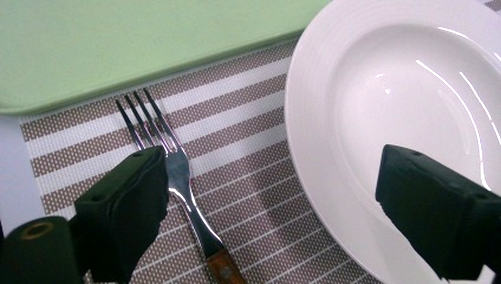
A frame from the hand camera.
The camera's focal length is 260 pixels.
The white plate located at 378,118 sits 18.9 cm from the camera.
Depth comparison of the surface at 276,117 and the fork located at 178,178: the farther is the surface at 276,117.
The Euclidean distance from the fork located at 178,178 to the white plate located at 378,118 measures 14.8 cm.
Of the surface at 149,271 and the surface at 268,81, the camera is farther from the surface at 268,81.
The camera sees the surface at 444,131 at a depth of 19.6 cm.
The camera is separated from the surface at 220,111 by 17.5 cm.
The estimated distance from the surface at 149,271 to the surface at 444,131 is 22.9 cm.
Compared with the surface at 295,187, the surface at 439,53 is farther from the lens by 2.8 cm.
